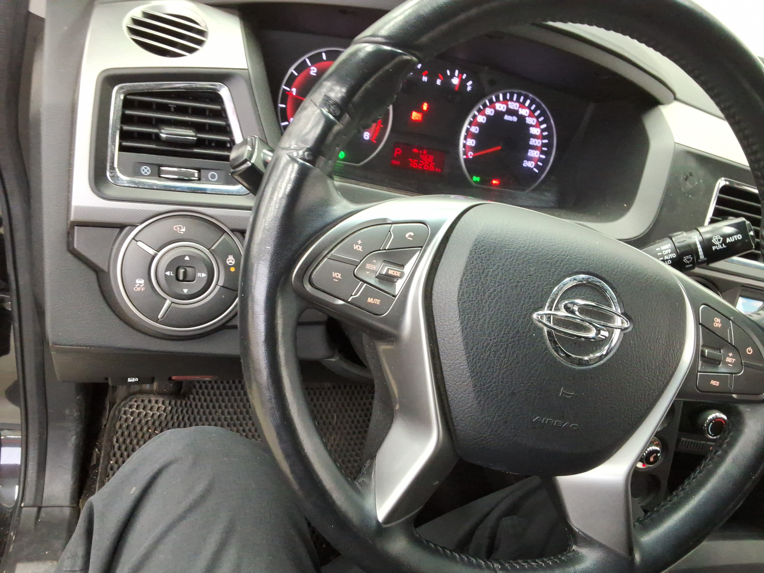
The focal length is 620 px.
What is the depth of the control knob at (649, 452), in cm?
71.5
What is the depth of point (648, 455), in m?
0.703
